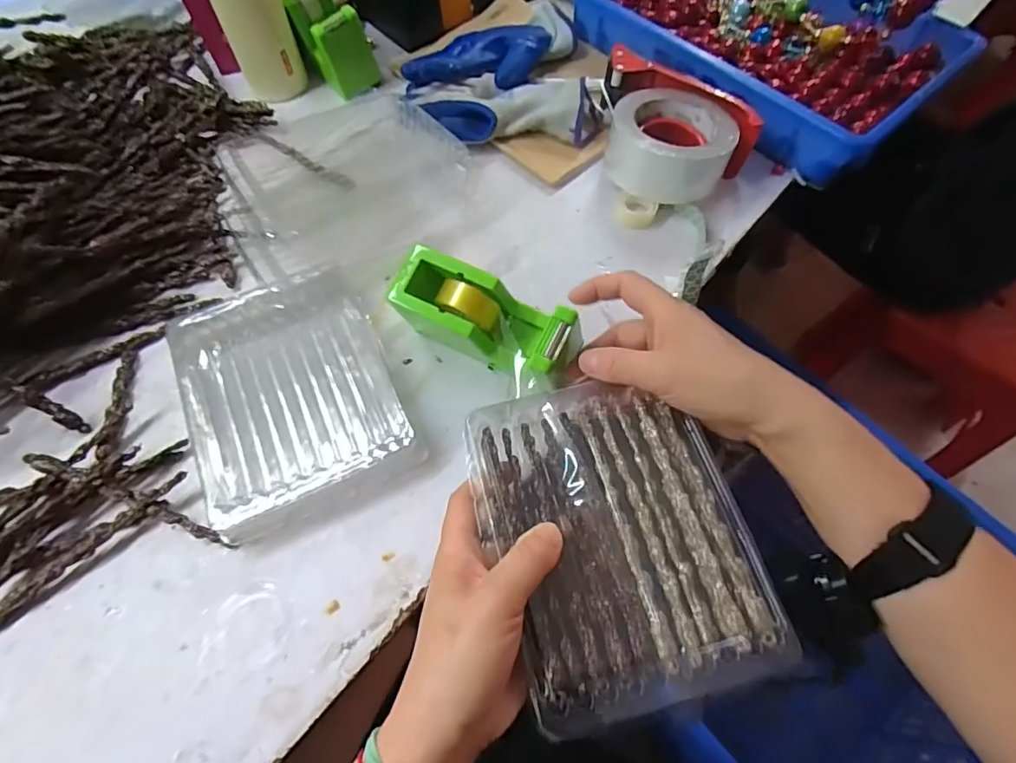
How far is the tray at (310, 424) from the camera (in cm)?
39.3
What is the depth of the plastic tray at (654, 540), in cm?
30.6
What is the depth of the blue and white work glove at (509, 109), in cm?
52.6
